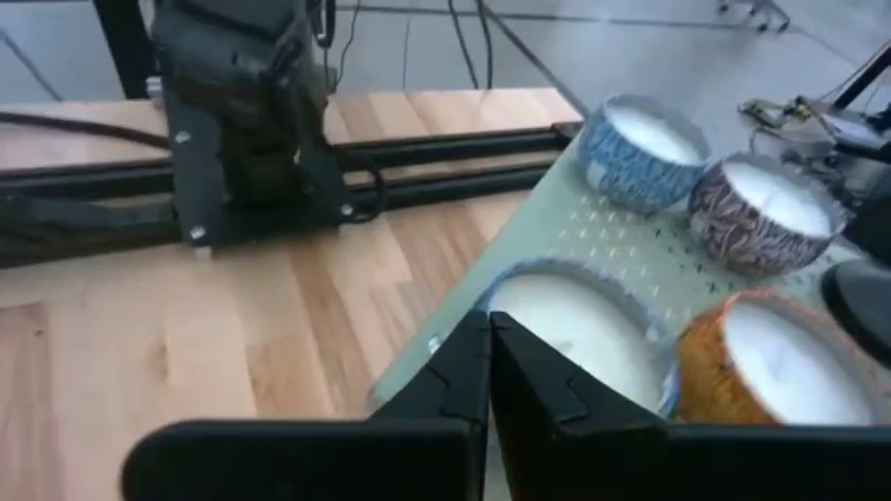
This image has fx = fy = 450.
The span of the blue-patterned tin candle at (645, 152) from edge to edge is 6 centimetres.
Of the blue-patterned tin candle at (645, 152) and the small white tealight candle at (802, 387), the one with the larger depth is the blue-patterned tin candle.
